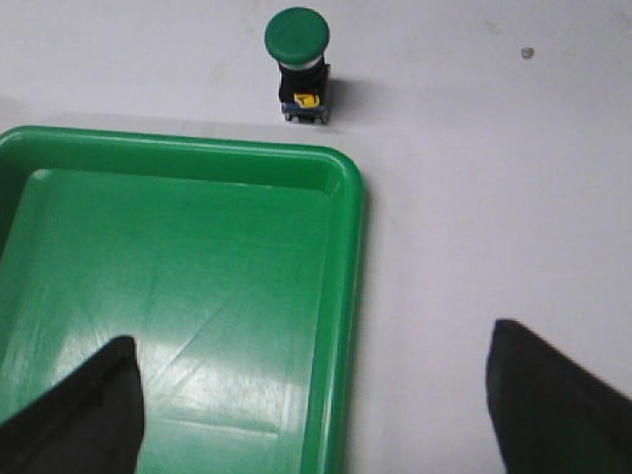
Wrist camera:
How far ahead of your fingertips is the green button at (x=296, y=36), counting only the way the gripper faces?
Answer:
25.9cm.
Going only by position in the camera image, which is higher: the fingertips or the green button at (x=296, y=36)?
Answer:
The green button at (x=296, y=36).
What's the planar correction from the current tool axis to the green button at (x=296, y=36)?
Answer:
Left: 1.1cm, then up: 4.4cm.
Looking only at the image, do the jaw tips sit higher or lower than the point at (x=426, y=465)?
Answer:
Higher.
